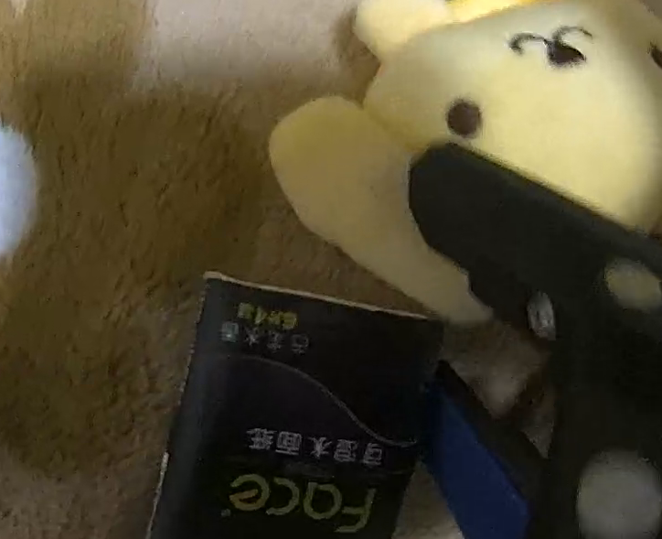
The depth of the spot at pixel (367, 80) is 4.9 in.
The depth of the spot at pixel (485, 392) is 4.9 in.
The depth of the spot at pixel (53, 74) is 4.5 in.
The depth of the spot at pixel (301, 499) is 3.8 in.
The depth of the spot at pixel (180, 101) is 4.6 in.
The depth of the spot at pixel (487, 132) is 3.6 in.
